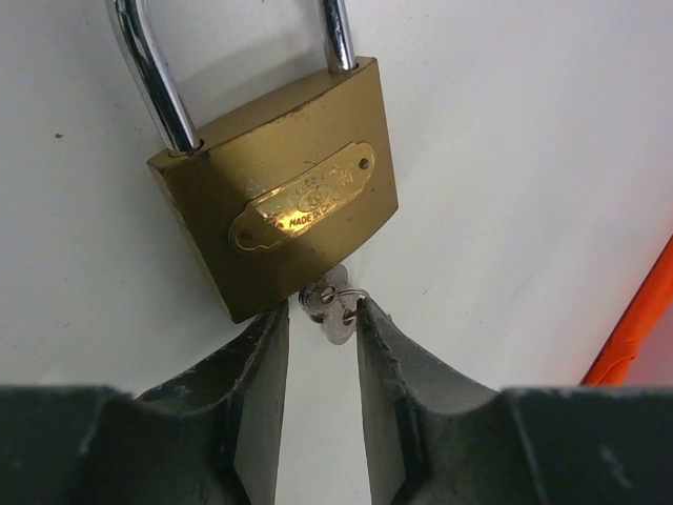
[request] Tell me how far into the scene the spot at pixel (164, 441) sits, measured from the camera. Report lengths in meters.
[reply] about 0.045m
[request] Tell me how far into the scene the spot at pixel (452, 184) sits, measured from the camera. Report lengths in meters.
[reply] about 0.194m
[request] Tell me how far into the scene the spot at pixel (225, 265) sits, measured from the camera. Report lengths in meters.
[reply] about 0.113m
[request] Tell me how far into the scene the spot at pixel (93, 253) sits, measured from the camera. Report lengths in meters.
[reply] about 0.105m
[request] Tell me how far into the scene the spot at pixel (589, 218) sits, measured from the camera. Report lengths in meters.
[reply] about 0.327m
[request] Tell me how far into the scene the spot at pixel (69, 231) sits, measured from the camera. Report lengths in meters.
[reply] about 0.100m
